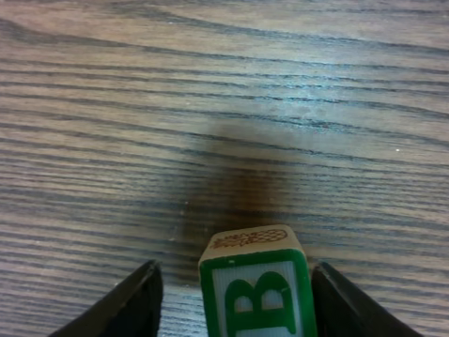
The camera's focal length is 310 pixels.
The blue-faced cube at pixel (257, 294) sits 0.7 inches from the gripper's fingertips.
